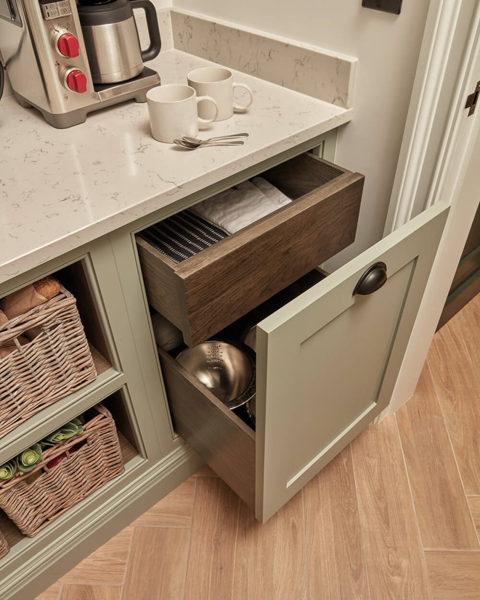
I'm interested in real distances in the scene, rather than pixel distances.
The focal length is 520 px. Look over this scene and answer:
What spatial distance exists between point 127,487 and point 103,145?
76cm

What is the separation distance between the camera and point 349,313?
2.76 feet

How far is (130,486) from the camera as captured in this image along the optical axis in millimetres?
1203

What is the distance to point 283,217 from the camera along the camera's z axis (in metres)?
0.87

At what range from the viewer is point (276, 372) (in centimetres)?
75

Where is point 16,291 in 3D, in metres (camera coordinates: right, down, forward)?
(-0.34, -0.01, 0.80)

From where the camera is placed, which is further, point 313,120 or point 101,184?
point 313,120

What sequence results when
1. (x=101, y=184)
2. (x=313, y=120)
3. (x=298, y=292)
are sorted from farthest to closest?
(x=298, y=292) > (x=313, y=120) > (x=101, y=184)

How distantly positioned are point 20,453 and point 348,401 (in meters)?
0.64

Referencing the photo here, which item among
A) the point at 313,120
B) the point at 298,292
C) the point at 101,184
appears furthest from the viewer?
the point at 298,292

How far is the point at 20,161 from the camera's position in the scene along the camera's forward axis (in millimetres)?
899

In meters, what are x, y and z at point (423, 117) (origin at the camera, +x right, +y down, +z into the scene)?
(0.32, -0.31, 0.90)

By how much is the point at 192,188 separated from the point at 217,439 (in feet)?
1.63

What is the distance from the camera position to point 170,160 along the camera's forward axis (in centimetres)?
89

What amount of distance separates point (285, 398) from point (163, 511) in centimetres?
65

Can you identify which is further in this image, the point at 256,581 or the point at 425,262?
the point at 256,581

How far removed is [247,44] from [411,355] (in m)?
0.83

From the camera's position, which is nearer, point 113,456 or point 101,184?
point 101,184

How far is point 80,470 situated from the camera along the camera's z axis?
1061 mm

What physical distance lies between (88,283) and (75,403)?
0.24m

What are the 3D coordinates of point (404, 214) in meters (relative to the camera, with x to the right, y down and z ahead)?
(0.32, -0.17, 1.03)

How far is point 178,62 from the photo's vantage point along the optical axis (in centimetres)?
123

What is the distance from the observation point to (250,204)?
1017mm
